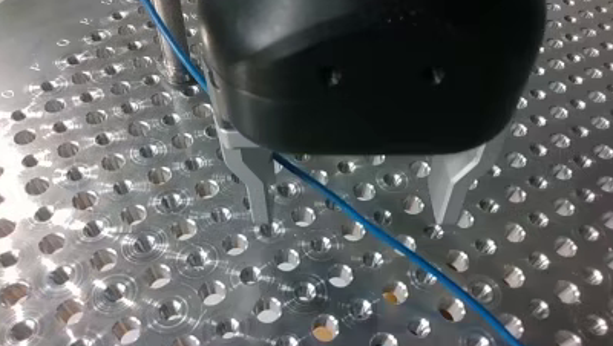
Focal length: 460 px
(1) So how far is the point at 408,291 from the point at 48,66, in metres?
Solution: 0.194 metres
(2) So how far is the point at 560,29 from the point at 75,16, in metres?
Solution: 0.270 metres
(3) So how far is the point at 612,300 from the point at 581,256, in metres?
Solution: 0.019 metres
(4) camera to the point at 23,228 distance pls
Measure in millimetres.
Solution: 171 millimetres
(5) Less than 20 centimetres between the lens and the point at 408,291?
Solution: Yes
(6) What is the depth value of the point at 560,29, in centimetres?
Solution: 27.3 centimetres
